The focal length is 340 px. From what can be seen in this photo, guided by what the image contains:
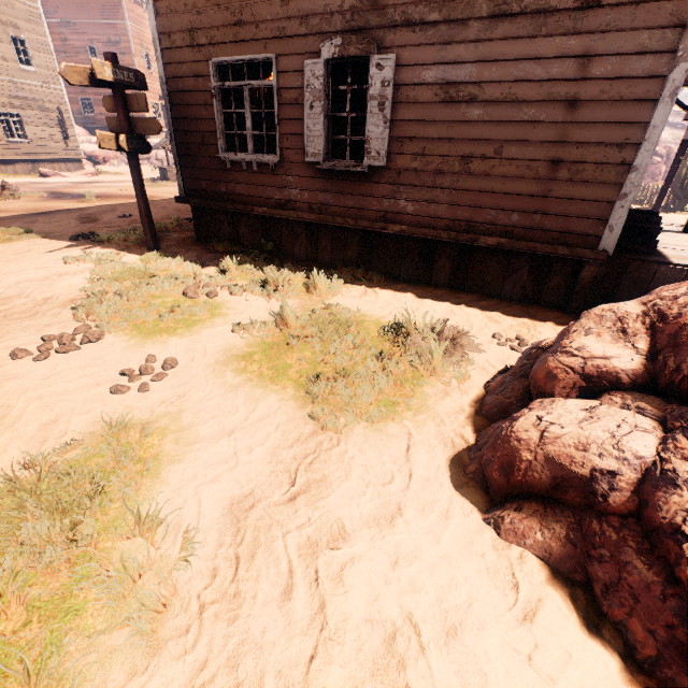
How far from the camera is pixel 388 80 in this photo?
491 centimetres

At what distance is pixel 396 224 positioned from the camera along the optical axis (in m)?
5.71

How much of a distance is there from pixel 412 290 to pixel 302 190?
275 cm

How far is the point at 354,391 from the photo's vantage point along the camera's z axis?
3197mm

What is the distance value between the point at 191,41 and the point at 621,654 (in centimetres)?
897

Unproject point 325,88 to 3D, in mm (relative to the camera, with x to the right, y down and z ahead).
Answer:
(-291, -3954, 5328)

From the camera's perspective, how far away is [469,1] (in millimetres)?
4223

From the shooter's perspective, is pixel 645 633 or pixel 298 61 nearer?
pixel 645 633

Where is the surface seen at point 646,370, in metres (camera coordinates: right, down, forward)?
(1.95, 0.17, 2.22)

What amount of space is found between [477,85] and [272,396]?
4775 millimetres

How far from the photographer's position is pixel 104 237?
7.64 metres

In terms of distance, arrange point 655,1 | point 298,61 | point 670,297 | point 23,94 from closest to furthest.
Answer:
1. point 670,297
2. point 655,1
3. point 298,61
4. point 23,94

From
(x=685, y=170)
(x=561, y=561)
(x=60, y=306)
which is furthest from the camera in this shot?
(x=685, y=170)

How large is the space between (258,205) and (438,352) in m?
5.13

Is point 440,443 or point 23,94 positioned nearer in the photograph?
point 440,443

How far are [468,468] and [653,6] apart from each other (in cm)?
514

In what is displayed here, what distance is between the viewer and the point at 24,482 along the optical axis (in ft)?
6.86

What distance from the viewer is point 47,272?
19.0ft

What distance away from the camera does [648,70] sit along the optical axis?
380 centimetres

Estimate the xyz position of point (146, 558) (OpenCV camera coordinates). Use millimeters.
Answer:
(-1077, 1171, 1879)

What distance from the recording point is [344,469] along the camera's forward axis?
8.08 feet

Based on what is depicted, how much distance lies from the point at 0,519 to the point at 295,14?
680 cm

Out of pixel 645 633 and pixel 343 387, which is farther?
pixel 343 387
